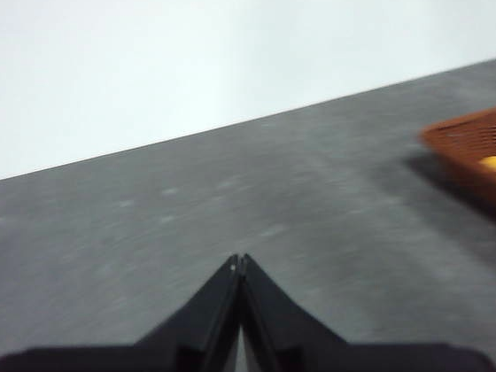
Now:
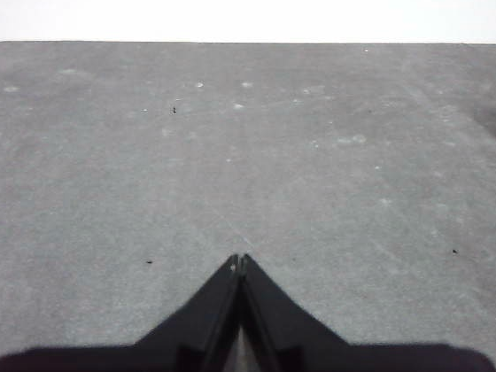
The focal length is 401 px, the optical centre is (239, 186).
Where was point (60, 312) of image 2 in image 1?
out of view
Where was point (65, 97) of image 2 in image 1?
[0, 255]
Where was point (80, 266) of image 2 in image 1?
out of view
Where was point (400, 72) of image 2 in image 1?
[301, 142]
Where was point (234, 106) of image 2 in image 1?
[164, 220]
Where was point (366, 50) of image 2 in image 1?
[268, 124]
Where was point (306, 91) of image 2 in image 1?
[224, 185]
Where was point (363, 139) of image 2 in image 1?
[283, 227]
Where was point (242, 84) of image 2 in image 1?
[166, 192]
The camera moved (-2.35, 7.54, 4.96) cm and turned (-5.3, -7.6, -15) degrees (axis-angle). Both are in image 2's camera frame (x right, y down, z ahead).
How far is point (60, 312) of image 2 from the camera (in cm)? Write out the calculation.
Match in image 1: out of view, so can't triangulate
Depth ≈ 23.9 cm
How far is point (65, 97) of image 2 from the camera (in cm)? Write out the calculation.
Match in image 1: (0, 255)
Lens distortion: small
With the camera's turn undone = (0, 255) rotated by (5.3, 7.6, 15) degrees = (63, 162)
Shift in y = 162 - 97 = 65 px
Pixels from centre = 162 - 186 = -24 px
Depth = (focal length * move down - pixels from centre * move ahead) / shift = (401 * 7.54 - (-24) * 4.96) / 65 = (3023.54 - (-119.04)) / 65 = 3142.58 / 65 = 48.3 cm
